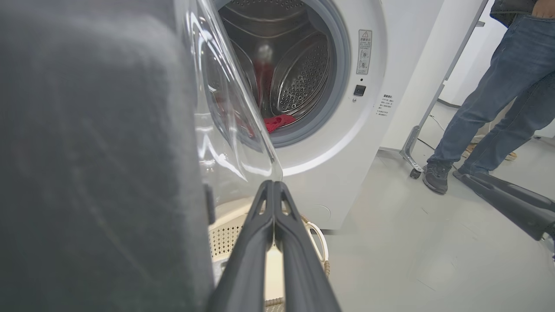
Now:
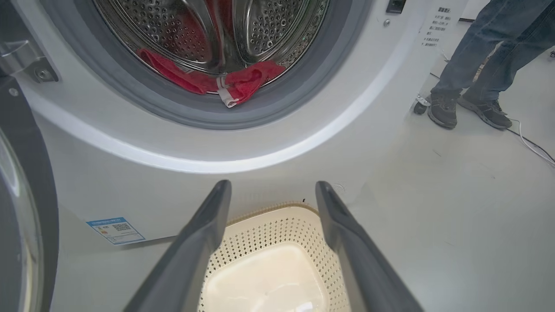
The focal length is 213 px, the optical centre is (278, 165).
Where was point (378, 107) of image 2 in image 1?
[352, 150]
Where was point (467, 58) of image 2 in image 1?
[454, 137]
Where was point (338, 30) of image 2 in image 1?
[325, 101]
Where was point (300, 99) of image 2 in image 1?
[301, 136]
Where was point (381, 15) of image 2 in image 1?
[350, 95]
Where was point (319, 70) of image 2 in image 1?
[314, 121]
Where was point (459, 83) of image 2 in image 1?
[449, 155]
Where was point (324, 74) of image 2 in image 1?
[317, 123]
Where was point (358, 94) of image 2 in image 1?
[339, 139]
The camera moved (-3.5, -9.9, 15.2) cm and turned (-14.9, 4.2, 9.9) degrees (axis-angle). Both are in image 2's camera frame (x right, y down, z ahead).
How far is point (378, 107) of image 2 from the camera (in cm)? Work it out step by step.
Match in image 1: (352, 150)
Lens distortion: small
With the camera's turn undone = (352, 150) rotated by (14.9, -4.2, -9.9) degrees = (330, 81)
Shift in x = 330 - 378 = -48 px
Pixels from centre = 330 - 278 = 52 px
Depth = (focal length * move right - pixels from centre * move ahead) / shift = (213 * (-3.5) - 52 * 15.2) / (-48) = (-745.5 - 790.4) / (-48) = -1535.9 / (-48) = 32.0 cm
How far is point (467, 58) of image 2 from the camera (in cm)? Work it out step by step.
Match in image 1: (454, 137)
Lens distortion: too large to triangulate
Estimated depth ≈ 77.6 cm
